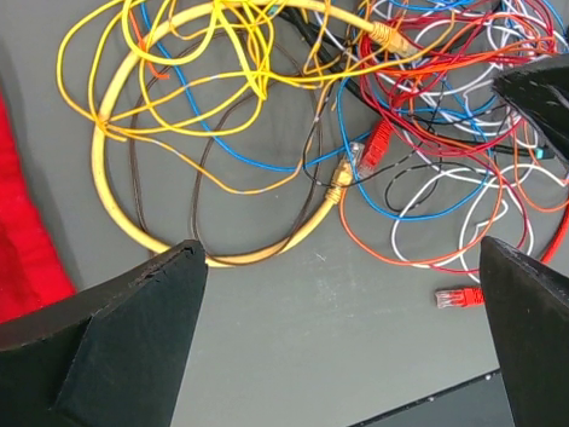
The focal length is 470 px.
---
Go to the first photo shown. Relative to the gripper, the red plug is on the right.
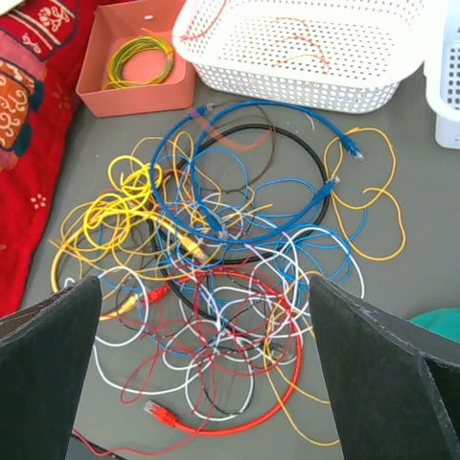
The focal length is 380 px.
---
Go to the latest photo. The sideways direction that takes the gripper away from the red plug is right.
